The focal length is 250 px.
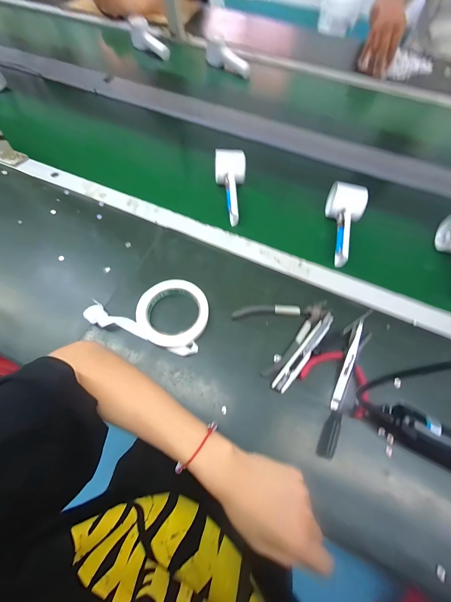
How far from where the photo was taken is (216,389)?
346 millimetres

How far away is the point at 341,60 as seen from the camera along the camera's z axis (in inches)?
48.02

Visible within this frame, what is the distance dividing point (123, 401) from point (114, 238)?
29.3 centimetres

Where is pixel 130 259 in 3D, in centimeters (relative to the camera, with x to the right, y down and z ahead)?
(-16.4, -7.1, 43.9)

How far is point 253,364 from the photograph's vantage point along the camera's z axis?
1.185ft

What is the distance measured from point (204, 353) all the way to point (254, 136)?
0.83 meters

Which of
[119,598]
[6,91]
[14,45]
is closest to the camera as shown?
[119,598]

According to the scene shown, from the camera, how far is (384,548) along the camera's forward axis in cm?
28.3

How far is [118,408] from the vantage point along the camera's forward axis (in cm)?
27.5

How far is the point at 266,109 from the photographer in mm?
848

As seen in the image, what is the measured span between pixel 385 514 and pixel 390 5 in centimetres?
109.7

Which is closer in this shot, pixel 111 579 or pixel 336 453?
pixel 111 579

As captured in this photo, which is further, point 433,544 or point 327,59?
point 327,59

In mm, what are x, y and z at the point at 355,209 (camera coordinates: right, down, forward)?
(233, -163, 456)

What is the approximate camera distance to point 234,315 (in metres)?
0.39

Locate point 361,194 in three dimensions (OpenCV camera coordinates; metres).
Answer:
(0.244, -0.191, 0.454)

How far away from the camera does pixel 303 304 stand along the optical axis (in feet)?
1.33

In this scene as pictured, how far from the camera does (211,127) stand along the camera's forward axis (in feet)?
2.79

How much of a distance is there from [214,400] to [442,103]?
94.3 centimetres

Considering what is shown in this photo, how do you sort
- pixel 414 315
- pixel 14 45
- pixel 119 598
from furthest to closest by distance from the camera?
pixel 14 45
pixel 414 315
pixel 119 598

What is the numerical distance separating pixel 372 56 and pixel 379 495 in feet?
3.41

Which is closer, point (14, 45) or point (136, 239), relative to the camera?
point (136, 239)

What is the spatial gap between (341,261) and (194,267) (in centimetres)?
25.3
